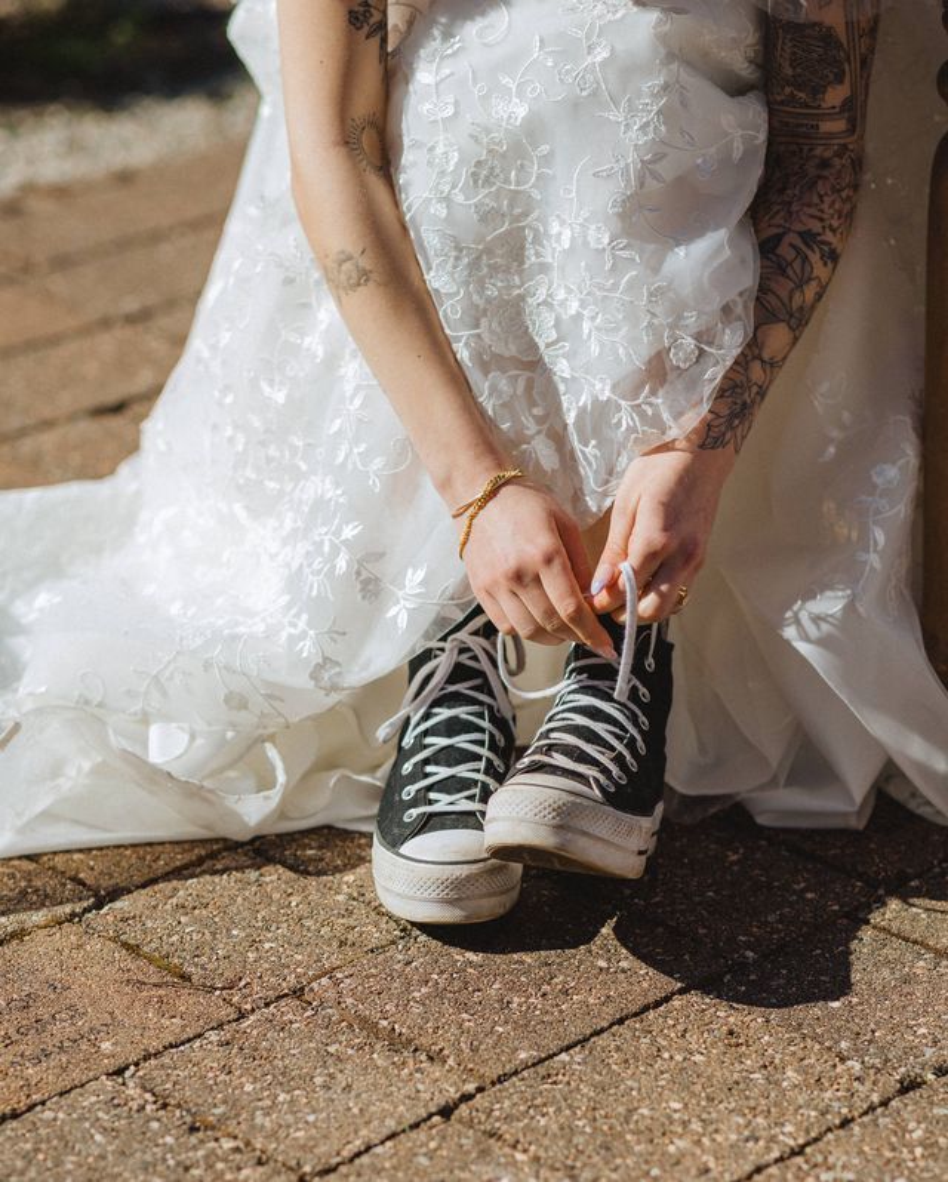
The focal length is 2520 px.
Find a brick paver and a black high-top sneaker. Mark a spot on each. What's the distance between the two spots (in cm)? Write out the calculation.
Brick paver: pixel (516, 979), depth ≈ 154.6 cm
Black high-top sneaker: pixel (446, 784), depth ≈ 162.7 cm
Offset in the image plane ≈ 12.2 cm
Depth offset = 162.7 - 154.6 = 8.1 cm
Total distance = sqrt(offset in the image plane^2 + depth offset^2) = sqrt(12.2^2 + 8.1^2) = 14.6 cm
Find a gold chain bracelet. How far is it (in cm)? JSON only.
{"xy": [482, 502], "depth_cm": 157.5}
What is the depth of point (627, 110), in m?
1.587
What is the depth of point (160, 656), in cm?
171.5
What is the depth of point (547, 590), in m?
1.545
